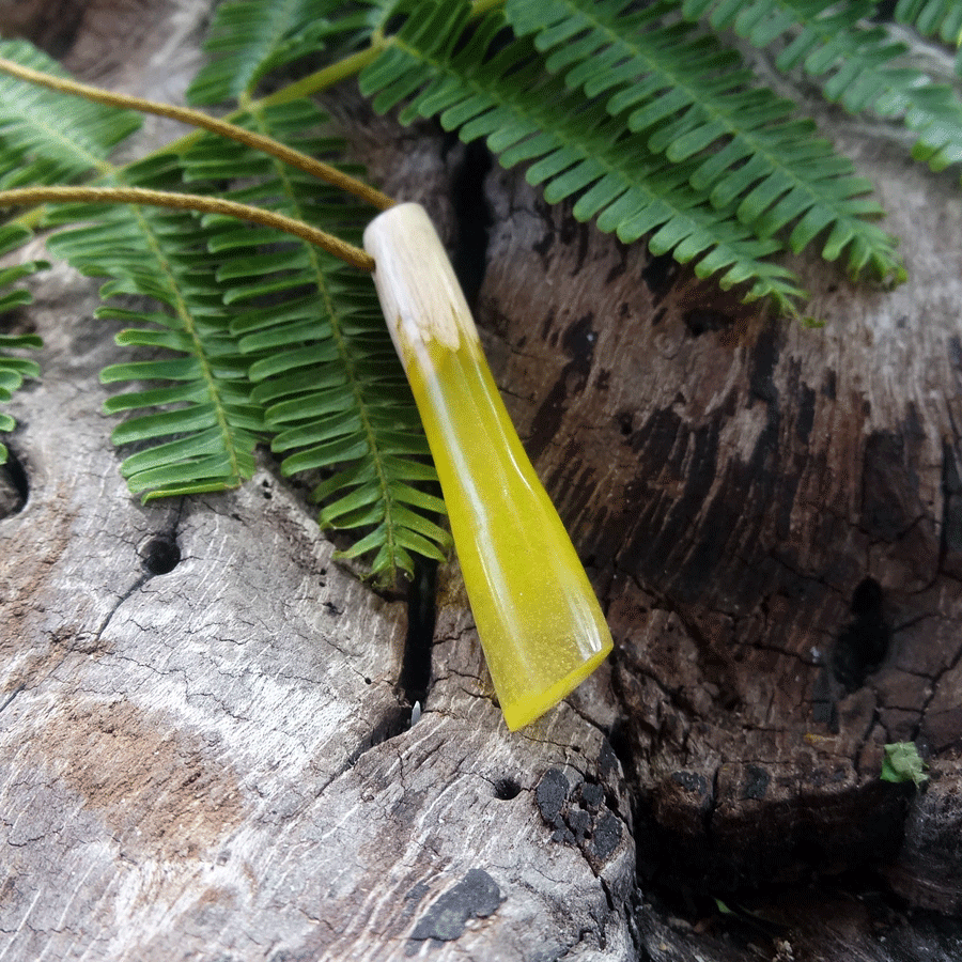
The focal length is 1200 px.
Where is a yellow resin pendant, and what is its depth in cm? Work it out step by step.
Pixel: (484, 482)
Edge pixels: (390, 208), (561, 696)
Size in pixels = √((561 − 390)² + (696 − 208)²) = 517 px
True size ≈ 4.6 cm
Distance from the camera = focal length × true size ÷ size in pixels = 1200 × 4.6 ÷ 517 = 10.7 cm
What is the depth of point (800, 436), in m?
0.114
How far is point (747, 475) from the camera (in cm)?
11.4
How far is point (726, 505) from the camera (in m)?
0.114
